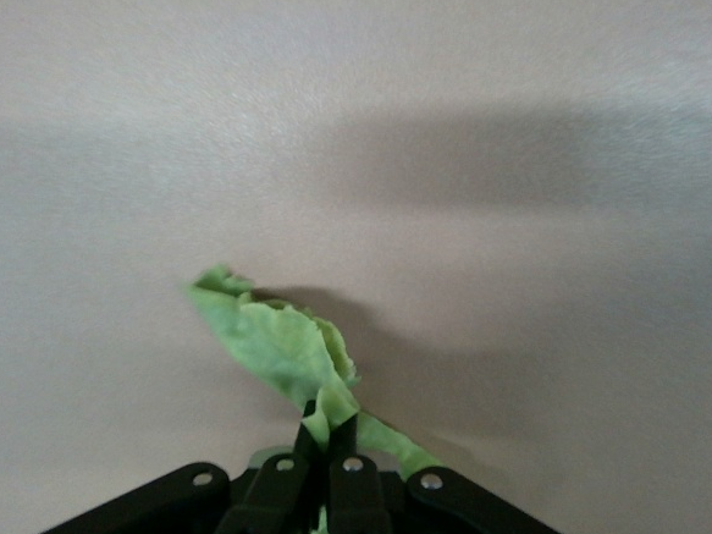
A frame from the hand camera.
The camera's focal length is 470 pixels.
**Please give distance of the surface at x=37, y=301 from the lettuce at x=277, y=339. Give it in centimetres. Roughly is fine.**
10 centimetres

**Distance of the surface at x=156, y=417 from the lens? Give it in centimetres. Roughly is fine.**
19 centimetres

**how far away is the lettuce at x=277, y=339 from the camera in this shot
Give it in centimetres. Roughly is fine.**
16 centimetres

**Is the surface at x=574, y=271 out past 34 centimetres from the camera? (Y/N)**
N

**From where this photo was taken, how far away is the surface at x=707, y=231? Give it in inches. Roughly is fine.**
6 inches

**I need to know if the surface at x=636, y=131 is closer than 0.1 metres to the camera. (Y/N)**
N

